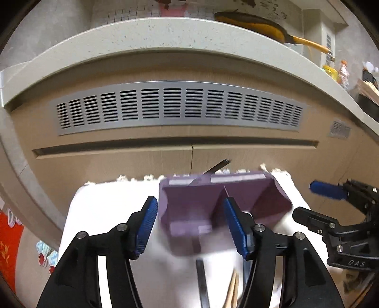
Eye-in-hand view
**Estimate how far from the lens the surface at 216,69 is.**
Approximately 20.8 cm

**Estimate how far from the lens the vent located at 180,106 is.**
Approximately 24.1 cm

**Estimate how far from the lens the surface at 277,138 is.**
Approximately 32.7 cm

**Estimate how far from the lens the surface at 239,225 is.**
Approximately 8.0 cm

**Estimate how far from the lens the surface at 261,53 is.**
Approximately 17.3 cm

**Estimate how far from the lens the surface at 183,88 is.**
Approximately 22.1 cm

